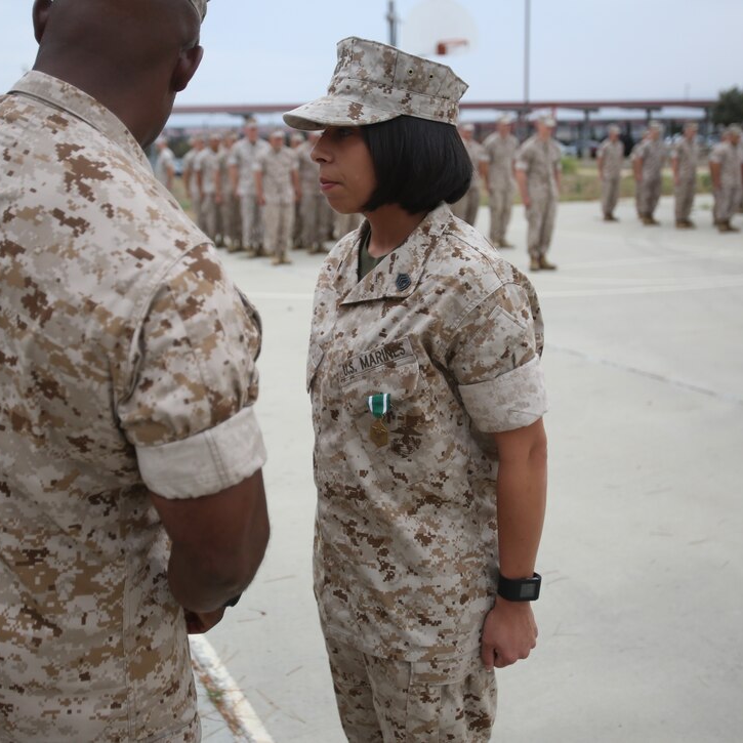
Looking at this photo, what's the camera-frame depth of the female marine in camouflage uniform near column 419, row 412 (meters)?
1.72 metres.

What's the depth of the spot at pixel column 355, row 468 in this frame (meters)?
1.78 metres.

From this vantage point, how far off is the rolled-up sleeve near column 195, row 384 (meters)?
1.30 metres.

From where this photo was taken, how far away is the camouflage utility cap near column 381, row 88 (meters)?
1.75 metres.

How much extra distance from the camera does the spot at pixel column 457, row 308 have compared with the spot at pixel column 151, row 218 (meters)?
0.34 metres.

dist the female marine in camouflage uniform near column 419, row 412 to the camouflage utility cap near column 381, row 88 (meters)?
0.50 metres.

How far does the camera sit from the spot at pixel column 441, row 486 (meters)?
1.76 metres.

